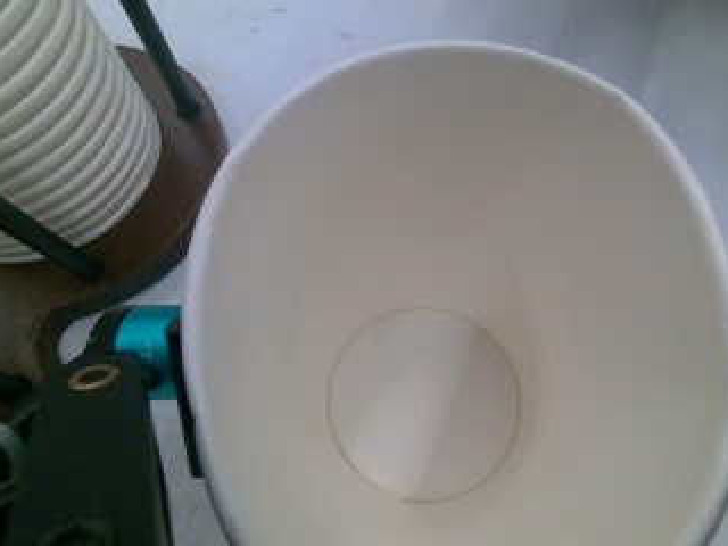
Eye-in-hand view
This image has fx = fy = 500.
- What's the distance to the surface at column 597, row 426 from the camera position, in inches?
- Approximately 3 in.
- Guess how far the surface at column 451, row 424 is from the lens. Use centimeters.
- Approximately 13 cm.
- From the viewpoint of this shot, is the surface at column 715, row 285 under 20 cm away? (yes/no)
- Yes.
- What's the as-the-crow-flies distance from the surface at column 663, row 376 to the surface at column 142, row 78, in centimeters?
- Approximately 19 cm.
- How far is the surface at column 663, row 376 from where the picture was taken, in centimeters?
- Approximately 8 cm.
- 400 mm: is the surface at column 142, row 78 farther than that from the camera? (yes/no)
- No.
